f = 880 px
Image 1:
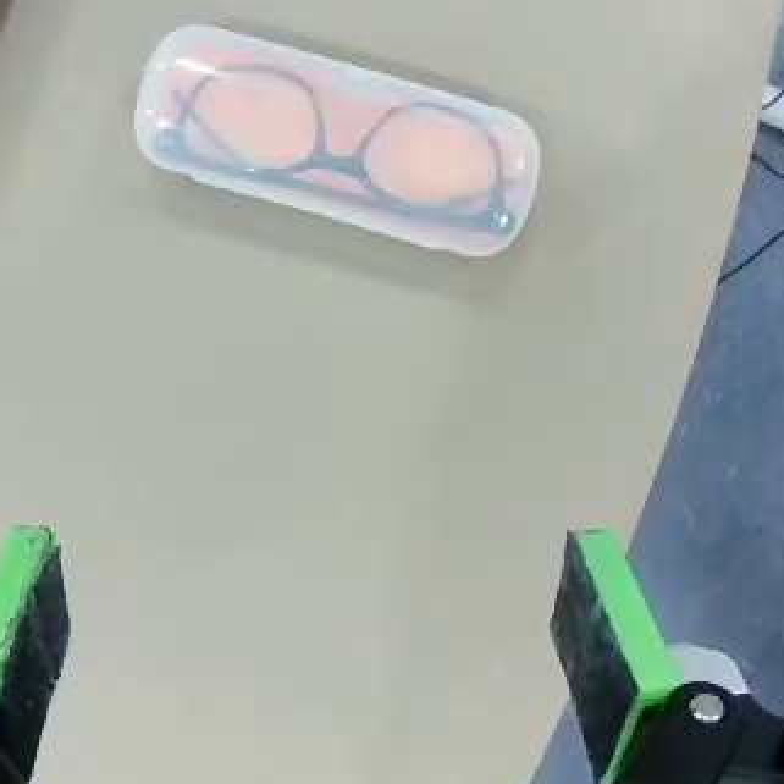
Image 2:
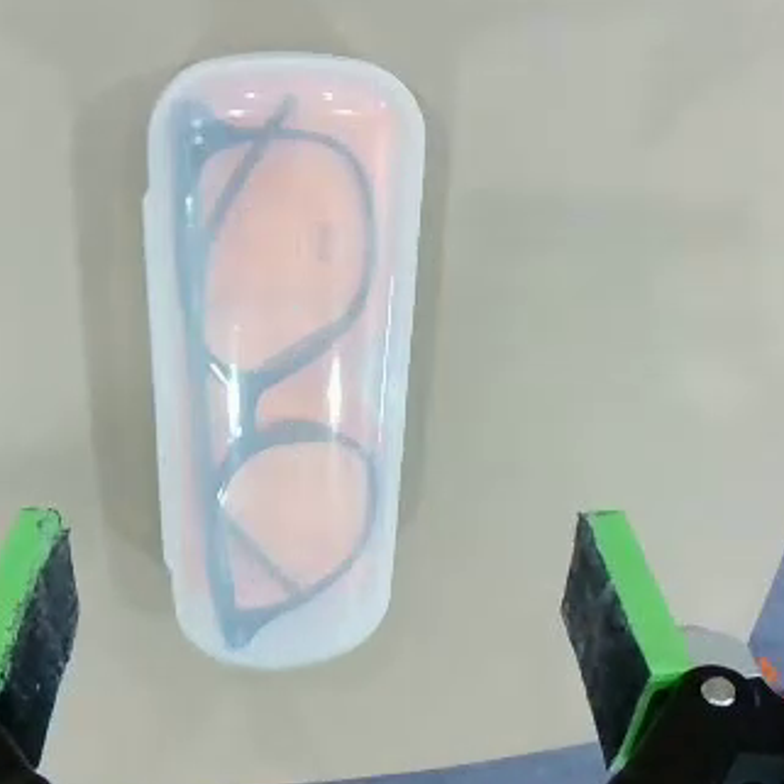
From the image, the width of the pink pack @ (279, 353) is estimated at 6.9 cm.
